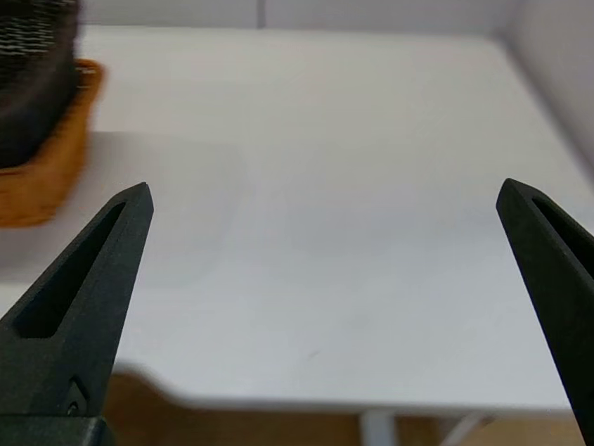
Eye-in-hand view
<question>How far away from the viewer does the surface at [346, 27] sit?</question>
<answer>It's roughly 638mm from the lens.</answer>
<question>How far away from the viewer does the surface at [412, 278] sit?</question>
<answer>It's roughly 359mm from the lens.</answer>
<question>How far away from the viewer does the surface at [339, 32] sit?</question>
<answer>It's roughly 646mm from the lens.</answer>
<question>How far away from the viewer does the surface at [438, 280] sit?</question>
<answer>It's roughly 361mm from the lens.</answer>
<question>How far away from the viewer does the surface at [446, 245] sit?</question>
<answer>It's roughly 388mm from the lens.</answer>
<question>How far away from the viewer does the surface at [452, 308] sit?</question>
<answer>It's roughly 344mm from the lens.</answer>
